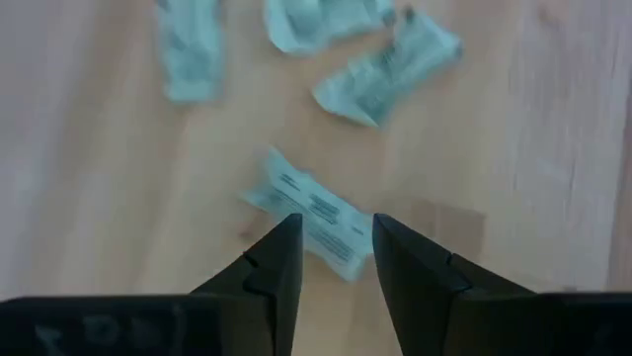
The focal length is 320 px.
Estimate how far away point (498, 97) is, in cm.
13.1
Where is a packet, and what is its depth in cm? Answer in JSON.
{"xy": [337, 226], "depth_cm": 12.7}
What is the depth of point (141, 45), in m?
0.16
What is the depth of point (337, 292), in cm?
12.8
